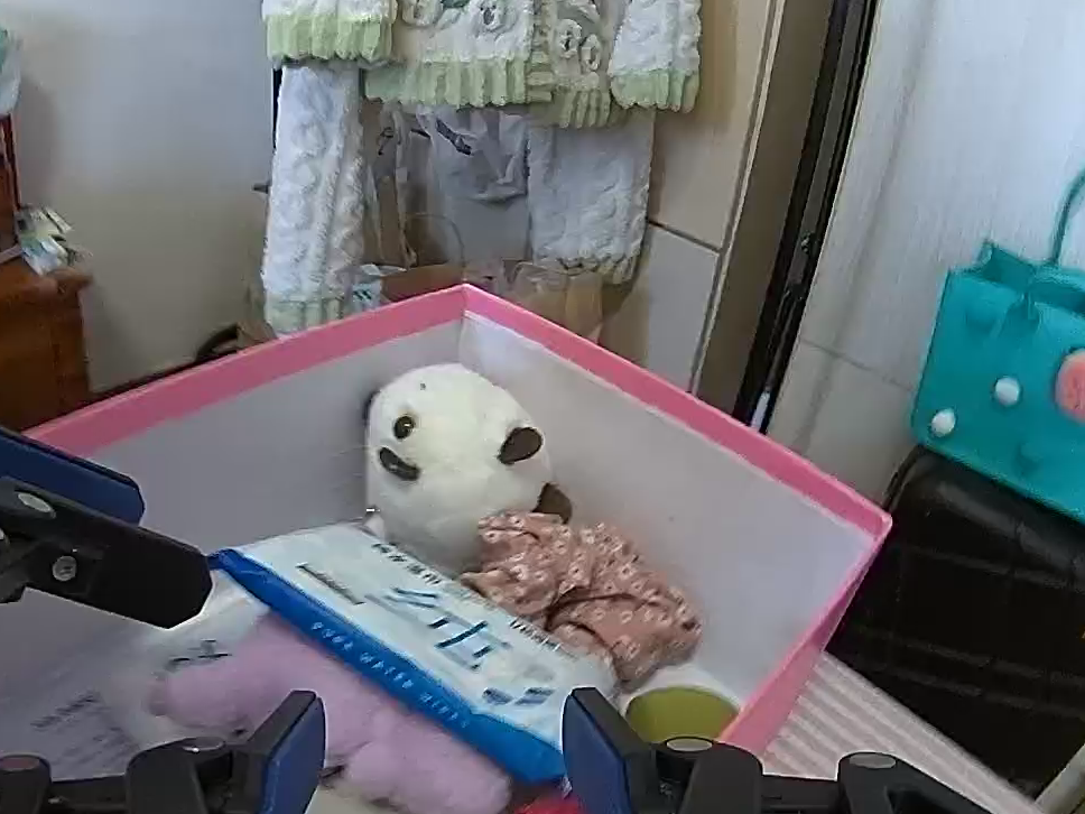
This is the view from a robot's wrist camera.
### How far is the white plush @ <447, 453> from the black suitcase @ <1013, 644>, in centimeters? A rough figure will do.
around 74 cm

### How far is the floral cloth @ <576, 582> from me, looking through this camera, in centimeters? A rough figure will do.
around 31 cm

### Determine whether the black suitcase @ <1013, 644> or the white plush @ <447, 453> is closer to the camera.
the white plush

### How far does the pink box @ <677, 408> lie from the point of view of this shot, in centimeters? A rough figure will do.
around 30 cm

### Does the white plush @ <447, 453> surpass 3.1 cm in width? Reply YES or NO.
YES

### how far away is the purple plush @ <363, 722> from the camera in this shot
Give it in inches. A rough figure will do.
around 9 in

